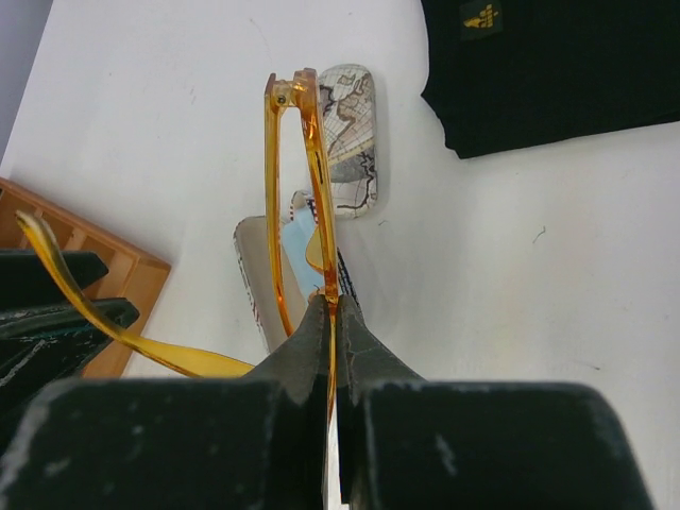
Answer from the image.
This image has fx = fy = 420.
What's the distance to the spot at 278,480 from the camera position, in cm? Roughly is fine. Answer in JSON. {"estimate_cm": 4}
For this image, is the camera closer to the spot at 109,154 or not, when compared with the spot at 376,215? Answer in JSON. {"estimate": false}
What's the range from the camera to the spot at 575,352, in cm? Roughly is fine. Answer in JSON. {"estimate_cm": 32}
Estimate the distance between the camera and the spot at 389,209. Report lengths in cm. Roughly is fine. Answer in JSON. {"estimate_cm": 39}
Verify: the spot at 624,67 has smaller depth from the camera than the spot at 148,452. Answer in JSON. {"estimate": false}
